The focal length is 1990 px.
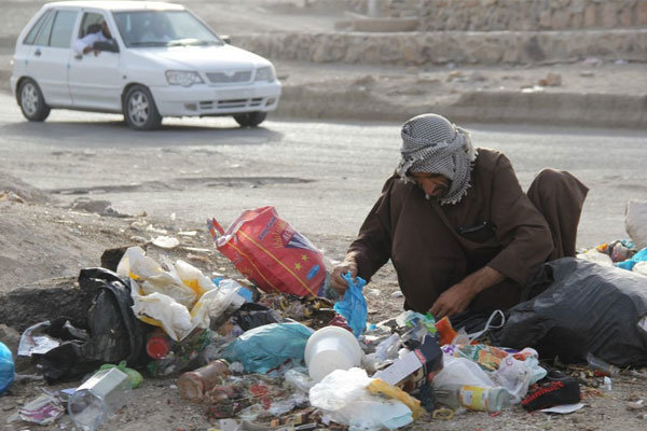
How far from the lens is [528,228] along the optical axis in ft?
26.2

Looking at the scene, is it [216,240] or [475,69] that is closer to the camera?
[216,240]

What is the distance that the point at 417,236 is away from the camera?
8357mm

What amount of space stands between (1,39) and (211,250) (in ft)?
133

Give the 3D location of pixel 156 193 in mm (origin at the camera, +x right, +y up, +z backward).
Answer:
(-1408, 187, -16839)

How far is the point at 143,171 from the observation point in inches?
740

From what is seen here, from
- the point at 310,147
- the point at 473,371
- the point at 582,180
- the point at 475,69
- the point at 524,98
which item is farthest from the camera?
the point at 475,69

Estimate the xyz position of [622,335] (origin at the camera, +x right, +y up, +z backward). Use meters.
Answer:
(1.14, -0.46, -7.58)

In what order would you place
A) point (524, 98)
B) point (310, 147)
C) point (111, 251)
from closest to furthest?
1. point (111, 251)
2. point (310, 147)
3. point (524, 98)

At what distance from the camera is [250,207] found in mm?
15611

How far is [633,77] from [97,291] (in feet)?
69.1

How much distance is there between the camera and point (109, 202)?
1459 cm

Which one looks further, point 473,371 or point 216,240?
point 216,240

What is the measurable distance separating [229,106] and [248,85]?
345mm

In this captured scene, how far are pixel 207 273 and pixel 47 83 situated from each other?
15991mm

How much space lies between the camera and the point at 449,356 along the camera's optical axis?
24.3 ft

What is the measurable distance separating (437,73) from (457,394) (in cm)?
2588

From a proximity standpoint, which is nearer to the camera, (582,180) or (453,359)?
(453,359)

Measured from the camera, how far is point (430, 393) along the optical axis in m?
7.09

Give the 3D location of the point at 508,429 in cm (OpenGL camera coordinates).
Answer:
(62, -72, -668)

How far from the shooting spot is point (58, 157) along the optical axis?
2043cm

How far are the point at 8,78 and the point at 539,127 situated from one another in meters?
17.5

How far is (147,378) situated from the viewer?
790cm
